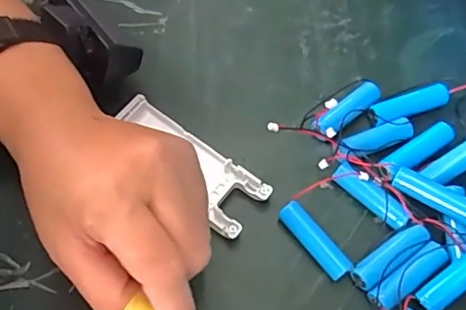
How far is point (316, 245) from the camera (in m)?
0.300
